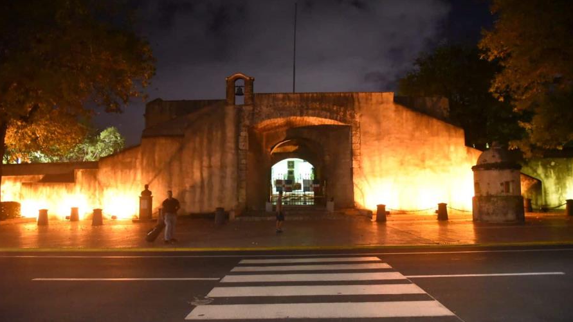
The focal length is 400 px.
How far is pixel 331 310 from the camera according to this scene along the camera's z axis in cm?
536

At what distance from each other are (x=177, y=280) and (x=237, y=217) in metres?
14.2

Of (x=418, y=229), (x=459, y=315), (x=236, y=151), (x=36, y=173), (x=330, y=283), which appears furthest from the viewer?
(x=36, y=173)

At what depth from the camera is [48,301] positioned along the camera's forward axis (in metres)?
5.95

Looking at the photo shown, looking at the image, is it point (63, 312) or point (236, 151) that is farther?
point (236, 151)

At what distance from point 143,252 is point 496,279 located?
9.04 metres

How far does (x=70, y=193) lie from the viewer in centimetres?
2279

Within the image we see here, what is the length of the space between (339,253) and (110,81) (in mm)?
15641

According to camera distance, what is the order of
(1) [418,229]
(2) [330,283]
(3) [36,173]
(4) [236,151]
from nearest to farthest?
(2) [330,283], (1) [418,229], (4) [236,151], (3) [36,173]

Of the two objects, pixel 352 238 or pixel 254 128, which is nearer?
pixel 352 238

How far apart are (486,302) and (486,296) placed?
0.34 metres

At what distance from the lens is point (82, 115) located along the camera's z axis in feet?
66.4

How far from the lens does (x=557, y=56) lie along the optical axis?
16198 millimetres

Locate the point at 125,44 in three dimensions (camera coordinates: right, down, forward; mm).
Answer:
(-7956, -5794, 19796)

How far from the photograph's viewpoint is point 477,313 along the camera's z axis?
5113mm

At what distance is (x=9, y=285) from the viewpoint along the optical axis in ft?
23.4

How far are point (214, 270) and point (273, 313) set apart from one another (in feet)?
11.3

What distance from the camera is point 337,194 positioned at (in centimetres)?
2342

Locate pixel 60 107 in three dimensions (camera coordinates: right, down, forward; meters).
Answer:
(-11.19, -2.68, 19.82)

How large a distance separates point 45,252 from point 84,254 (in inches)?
57.9

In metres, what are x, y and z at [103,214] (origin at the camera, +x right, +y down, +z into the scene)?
(-10.36, 3.06, 22.68)

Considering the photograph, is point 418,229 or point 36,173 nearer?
point 418,229

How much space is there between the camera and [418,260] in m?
9.26
